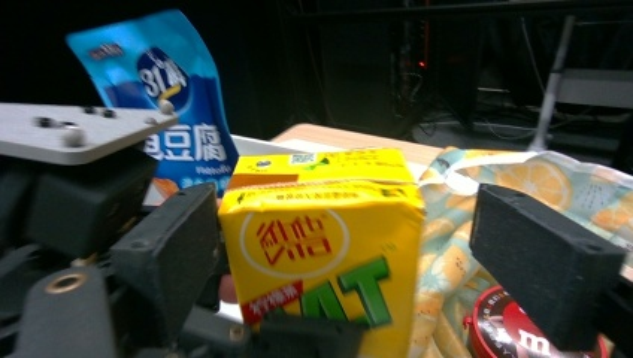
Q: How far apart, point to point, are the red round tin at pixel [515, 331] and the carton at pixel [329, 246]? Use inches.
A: 6.5
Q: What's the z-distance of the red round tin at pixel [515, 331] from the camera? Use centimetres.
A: 18.5
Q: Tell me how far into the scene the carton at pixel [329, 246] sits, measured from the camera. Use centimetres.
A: 8.7
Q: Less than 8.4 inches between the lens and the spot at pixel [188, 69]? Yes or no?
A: no
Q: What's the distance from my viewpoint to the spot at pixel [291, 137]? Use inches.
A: 26.1
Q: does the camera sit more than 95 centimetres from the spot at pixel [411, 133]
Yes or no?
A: yes
